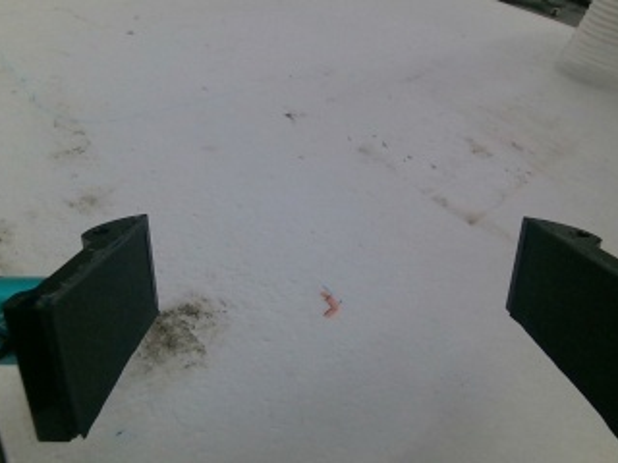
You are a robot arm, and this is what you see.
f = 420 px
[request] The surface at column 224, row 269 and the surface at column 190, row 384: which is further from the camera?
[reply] The surface at column 224, row 269
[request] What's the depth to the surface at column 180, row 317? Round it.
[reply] ~14 cm
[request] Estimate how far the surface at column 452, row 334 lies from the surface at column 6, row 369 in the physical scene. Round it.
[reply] ~14 cm
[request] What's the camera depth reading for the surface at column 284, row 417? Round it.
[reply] ~12 cm
